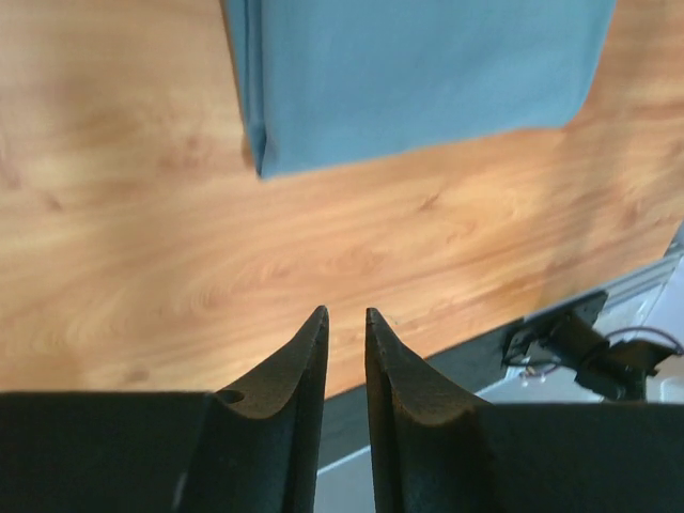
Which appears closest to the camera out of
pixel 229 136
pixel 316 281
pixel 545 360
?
pixel 229 136

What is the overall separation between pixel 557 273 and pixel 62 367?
521 millimetres

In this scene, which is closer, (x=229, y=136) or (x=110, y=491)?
(x=110, y=491)

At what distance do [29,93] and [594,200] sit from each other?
517mm

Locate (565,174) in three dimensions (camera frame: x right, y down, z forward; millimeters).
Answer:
(222, -87, 424)

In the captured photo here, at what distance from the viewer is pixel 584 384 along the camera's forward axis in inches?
20.46

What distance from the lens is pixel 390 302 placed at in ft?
1.30

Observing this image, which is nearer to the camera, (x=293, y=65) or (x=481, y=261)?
(x=293, y=65)

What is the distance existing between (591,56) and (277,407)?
1.155 feet

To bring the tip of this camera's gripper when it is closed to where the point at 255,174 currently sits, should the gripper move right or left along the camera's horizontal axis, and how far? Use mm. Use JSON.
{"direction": "left", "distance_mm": 58}

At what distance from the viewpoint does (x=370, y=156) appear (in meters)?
0.27

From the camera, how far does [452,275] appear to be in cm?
42.1

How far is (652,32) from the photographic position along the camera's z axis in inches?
14.66

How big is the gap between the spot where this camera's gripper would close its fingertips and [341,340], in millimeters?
248

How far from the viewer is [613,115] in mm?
409

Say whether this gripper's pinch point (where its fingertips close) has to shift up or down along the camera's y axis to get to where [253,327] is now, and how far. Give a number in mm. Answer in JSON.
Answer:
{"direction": "down", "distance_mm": 34}

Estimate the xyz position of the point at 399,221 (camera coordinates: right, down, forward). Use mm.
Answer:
(41, -31, 346)

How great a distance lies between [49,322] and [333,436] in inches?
12.38

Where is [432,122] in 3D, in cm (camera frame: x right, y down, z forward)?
(5.4, -8.9, 27.0)

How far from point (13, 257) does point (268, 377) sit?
8.51 inches

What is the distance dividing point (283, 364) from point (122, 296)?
8.49 inches

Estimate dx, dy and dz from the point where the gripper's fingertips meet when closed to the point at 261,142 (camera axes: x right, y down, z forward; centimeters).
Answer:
(-5.0, -8.8, 9.3)

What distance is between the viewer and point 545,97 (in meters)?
0.30

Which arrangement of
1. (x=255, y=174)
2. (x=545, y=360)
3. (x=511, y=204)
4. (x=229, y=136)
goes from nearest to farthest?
(x=229, y=136) < (x=255, y=174) < (x=511, y=204) < (x=545, y=360)

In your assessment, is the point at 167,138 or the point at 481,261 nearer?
the point at 167,138

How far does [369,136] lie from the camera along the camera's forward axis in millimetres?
256

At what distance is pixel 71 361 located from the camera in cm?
27.1
